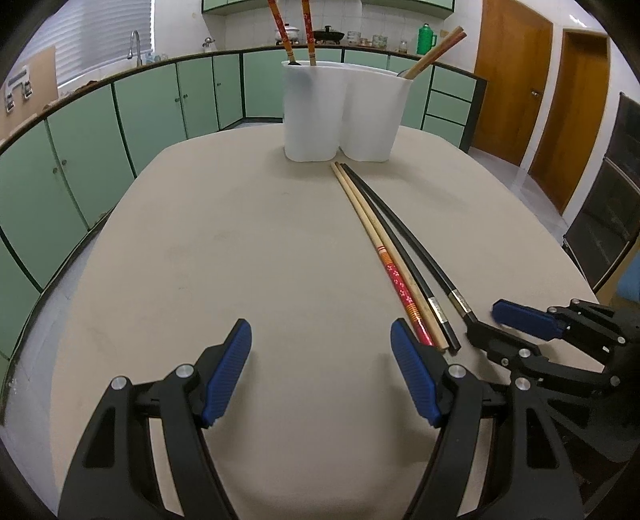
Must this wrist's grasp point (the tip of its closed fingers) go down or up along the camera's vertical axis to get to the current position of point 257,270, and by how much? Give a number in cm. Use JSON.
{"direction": "up", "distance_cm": 2.9}

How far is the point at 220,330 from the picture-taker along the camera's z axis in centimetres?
13.6

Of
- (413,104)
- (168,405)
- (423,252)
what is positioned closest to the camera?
(168,405)

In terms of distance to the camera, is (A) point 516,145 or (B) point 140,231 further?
(A) point 516,145

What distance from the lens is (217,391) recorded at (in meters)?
0.072

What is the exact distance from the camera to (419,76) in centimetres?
140.7

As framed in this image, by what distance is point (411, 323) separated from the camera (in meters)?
0.146

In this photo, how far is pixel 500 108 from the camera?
1675 millimetres

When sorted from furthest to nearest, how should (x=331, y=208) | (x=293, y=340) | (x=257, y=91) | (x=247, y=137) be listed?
(x=257, y=91) → (x=247, y=137) → (x=331, y=208) → (x=293, y=340)

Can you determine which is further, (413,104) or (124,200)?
(413,104)

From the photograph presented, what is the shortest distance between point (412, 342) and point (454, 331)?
70 mm

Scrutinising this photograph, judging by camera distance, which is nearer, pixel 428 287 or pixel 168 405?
pixel 168 405

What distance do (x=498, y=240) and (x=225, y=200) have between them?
0.283m

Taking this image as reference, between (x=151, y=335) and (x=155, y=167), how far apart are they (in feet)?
0.933

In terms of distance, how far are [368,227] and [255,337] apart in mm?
126

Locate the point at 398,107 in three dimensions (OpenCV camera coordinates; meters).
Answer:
(0.089, -0.180, 0.236)

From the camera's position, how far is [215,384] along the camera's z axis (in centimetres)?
7.2

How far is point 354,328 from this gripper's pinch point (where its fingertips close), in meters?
0.024

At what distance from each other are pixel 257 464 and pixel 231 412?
0.102ft

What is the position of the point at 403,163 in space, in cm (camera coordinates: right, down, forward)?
(11.2, -13.5, 30.4)

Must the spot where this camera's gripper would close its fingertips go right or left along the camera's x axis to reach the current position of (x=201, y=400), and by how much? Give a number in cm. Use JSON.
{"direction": "left", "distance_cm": 3.9}

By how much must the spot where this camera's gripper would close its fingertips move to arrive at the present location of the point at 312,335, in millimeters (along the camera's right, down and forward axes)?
(-5, 8, 8)

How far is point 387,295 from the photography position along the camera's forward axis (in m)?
0.160

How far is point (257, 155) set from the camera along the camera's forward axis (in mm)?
295

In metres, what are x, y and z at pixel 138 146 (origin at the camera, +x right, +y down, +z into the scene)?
(-1.060, -0.672, 1.012)

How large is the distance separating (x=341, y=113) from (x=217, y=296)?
0.746 feet

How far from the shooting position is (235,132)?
0.352 metres
